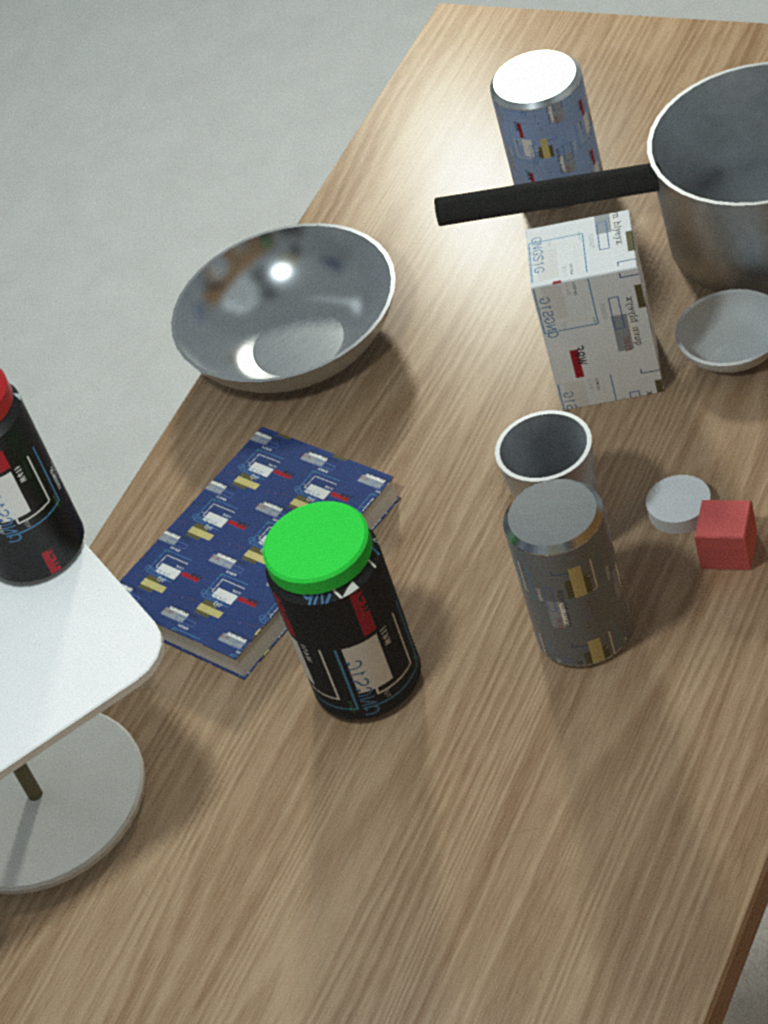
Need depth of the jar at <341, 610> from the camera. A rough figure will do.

I'd estimate 1.5 m.

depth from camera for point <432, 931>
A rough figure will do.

Roughly 1.4 m.

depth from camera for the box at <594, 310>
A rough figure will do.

1.7 m.

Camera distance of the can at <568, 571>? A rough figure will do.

About 1.5 m from the camera.

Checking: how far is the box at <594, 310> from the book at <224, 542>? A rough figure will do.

Roughly 0.3 m in a straight line.

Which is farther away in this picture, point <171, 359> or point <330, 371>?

Point <171, 359> is the more distant one.

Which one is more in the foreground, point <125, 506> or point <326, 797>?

I'd say point <326, 797>.

